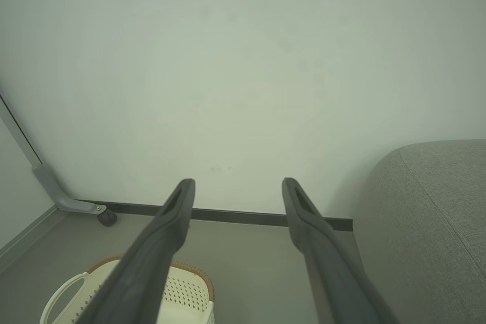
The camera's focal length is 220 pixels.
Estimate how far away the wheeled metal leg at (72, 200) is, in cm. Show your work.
Physical size ≈ 29.2 cm
Endpoints: (35, 175), (110, 225)
Apparent size = √((110 − 35)² + (225 − 175)²) = 90 px
Depth = focal length × physical size ÷ apparent size = 220 × 29.2 ÷ 90 = 71.4 cm
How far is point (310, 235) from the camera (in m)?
0.078
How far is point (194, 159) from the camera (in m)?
0.610
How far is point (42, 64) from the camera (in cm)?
52.8
